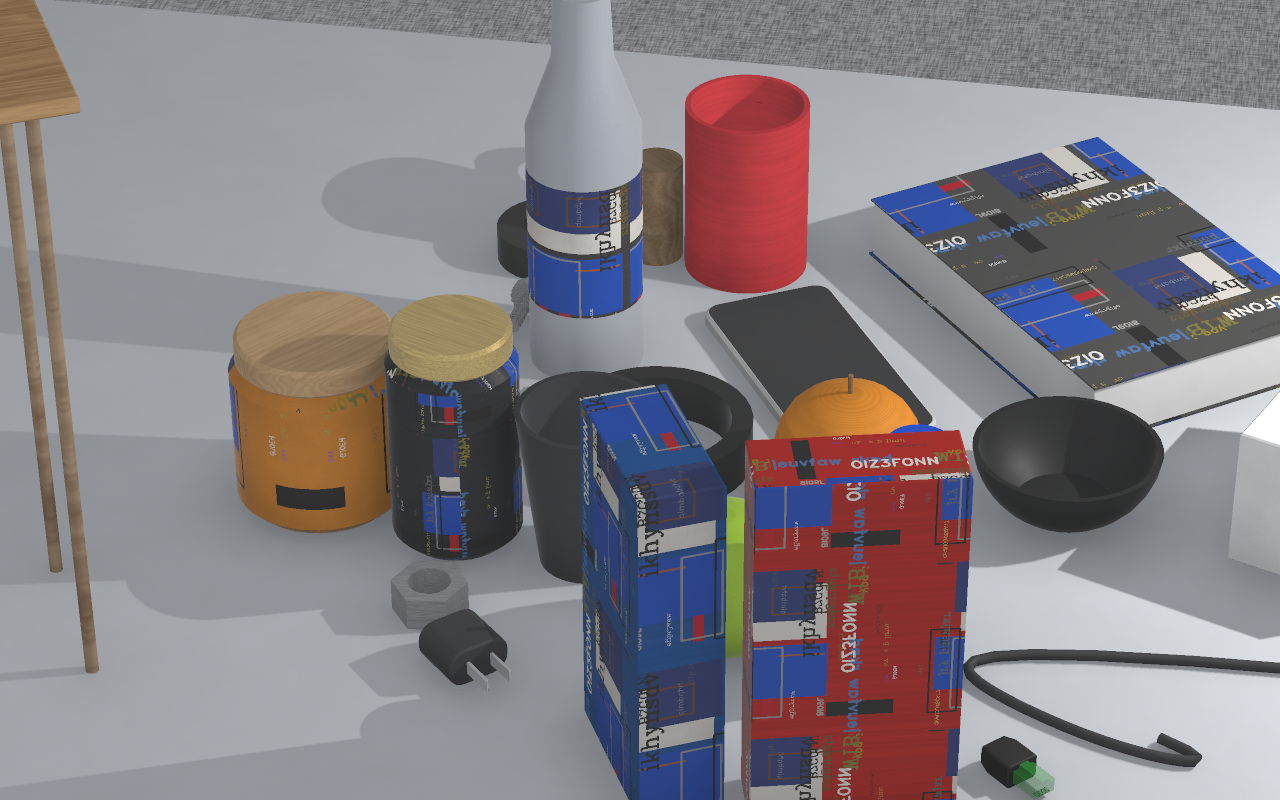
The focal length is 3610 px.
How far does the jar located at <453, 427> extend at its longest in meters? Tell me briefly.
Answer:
Estimated 0.13 metres.
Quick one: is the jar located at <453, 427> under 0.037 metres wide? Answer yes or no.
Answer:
No
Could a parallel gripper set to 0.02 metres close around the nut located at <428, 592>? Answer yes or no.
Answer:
No
